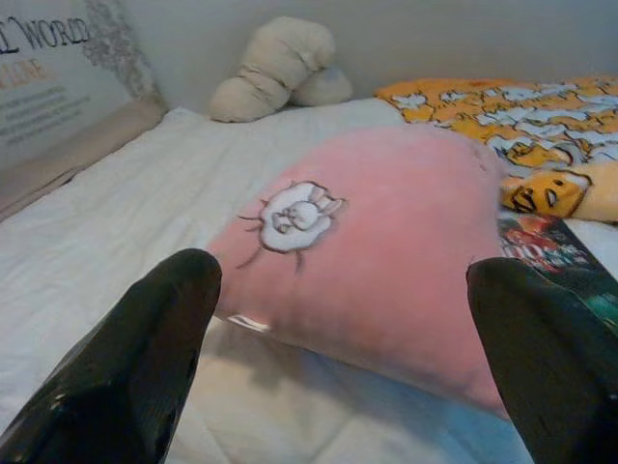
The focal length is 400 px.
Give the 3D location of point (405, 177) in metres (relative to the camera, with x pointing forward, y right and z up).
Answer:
(0.328, 0.077, 0.048)

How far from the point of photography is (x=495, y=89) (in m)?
1.18

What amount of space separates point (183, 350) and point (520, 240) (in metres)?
0.43

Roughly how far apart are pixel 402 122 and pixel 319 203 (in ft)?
2.43

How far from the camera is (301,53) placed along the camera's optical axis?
114.5 centimetres

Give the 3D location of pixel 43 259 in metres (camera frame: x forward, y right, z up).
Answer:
(0.525, -0.362, -0.032)

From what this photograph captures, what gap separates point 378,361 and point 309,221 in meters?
0.11

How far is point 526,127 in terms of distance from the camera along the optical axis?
2.704 ft

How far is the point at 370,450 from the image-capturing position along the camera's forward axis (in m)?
0.29

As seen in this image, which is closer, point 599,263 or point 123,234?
point 599,263

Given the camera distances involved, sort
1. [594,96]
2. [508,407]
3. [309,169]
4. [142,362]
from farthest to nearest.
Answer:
[594,96], [309,169], [508,407], [142,362]

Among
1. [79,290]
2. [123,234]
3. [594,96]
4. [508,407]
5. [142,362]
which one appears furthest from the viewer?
[594,96]

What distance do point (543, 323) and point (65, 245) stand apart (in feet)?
2.05

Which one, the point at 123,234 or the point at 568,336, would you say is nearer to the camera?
the point at 568,336

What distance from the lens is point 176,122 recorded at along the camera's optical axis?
46.88 inches

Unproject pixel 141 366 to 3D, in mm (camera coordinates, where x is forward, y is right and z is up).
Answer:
(61, -27, -20)

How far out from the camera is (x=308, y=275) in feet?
0.87

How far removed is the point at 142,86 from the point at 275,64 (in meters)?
0.44

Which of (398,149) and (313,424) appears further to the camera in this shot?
(398,149)

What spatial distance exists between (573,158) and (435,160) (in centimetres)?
43.1

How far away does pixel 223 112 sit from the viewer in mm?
1127

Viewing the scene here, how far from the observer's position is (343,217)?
29.4 cm

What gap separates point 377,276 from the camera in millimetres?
257
